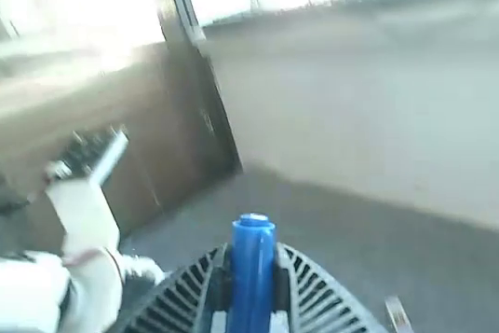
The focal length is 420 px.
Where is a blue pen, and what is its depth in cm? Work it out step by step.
Pixel: (249, 298)
Edges: (231, 305), (275, 308)
Size in the image = sqrt((275 - 231)**2 + (308 - 305)**2) = 44 px
Actual size ~ 1.3 cm
Distance from the camera = focal length * actual size / size in the image = 420 * 1.3 / 44 = 12.4 cm
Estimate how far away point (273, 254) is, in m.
0.128
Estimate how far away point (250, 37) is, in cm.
74.0
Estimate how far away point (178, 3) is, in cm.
78.5
